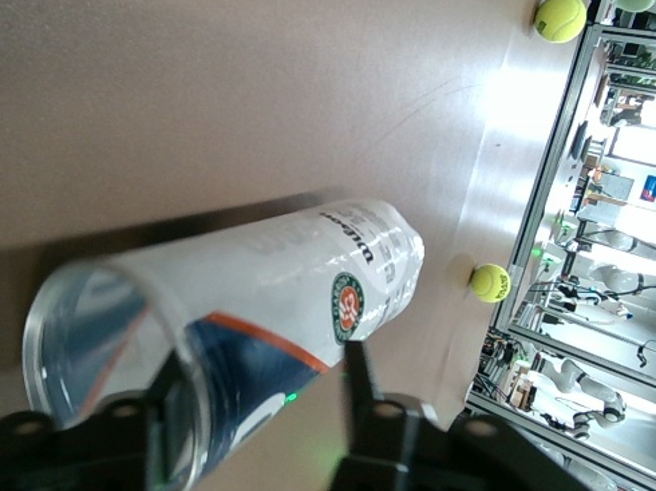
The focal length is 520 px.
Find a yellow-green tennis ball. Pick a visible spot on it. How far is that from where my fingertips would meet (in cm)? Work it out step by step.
Where the fingertips would meet: at (270, 386), depth ≈ 16.4 cm
Yellow-green tennis ball: at (561, 16), depth ≈ 73.6 cm
Forward = object depth − fingertip depth = 73.6 − 16.4 = 57.2 cm
Right of the fingertips ≈ 38.0 cm
Down from the fingertips ≈ -31.1 cm
Straight-line distance = √(forward² + right² + down²) = √(57.2² + 38.0² + (-31.1)²) = 75.4 cm
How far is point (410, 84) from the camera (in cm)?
41.1
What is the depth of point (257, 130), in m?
0.25
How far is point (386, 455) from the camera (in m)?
0.10
